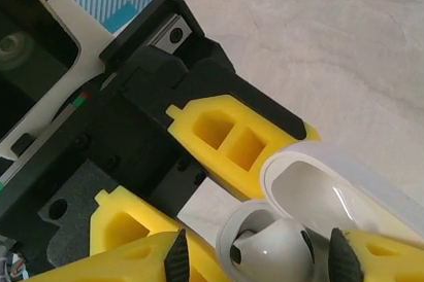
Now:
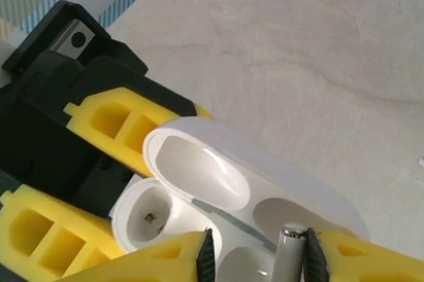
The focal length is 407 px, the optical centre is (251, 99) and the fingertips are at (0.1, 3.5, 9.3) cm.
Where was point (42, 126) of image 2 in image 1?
[135, 122]
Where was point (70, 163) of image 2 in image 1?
[151, 161]
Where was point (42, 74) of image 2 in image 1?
[144, 70]
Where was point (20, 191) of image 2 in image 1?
[116, 193]
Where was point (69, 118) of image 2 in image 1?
[171, 122]
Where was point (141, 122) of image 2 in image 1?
[246, 135]
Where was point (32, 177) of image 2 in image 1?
[117, 173]
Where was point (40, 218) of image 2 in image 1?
[134, 224]
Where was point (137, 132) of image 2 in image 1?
[241, 145]
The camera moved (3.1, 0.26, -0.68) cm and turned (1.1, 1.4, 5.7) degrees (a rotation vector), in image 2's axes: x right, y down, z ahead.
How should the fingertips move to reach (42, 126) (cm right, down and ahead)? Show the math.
Same point in image 1: (135, 122)
Lens distortion: small
Corrected for the turn = (135, 122) rotated by (-1.1, -1.4, -5.7) degrees = (127, 142)
Shift in x = 127 - 42 = 85 px
Pixels from centre = 127 - 251 = -124 px
Depth = (focal length * move right - pixels from centre * move ahead) / shift = (407 * 3.1 - (-124) * (-0.68)) / 85 = (1261.7 - 84.32) / 85 = 1177.38 / 85 = 13.9 cm
Right of the camera = (x - centre x) * depth / focal length = (42 - 251) * 13.9 / 407 = -7.1 cm
Down from the camera = (y - centre y) * depth / focal length = (126 - 99) * 13.9 / 407 = 0.9 cm
From the fingertips = (right, down, depth) - fingertips = (-7.1, 0.9, 13.9) - (0.1, 3.5, 9.3) = (-7.2, -2.6, 4.6) cm
If I closed now, would that point be between the fingertips? no
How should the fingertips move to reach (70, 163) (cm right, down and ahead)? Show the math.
Same point in image 1: (151, 161)
Lens distortion: small
Corrected for the turn = (151, 161) rotated by (-1.1, -1.4, -5.7) degrees = (147, 180)
Shift in x = 147 - 70 = 77 px
Pixels from centre = 147 - 251 = -104 px
Depth = (focal length * move right - pixels from centre * move ahead) / shift = (407 * 3.1 - (-104) * (-0.68)) / 77 = (1261.7 - 70.72) / 77 = 1190.98 / 77 = 15.5 cm
Right of the camera = (x - centre x) * depth / focal length = (70 - 251) * 15.5 / 407 = -6.9 cm
Down from the camera = (y - centre y) * depth / focal length = (163 - 99) * 15.5 / 407 = 2.4 cm
From the fingertips = (right, down, depth) - fingertips = (-6.9, 2.4, 15.5) - (0.1, 3.5, 9.3) = (-7.0, -1.1, 6.2) cm
If I closed now, would that point be between the fingertips? no
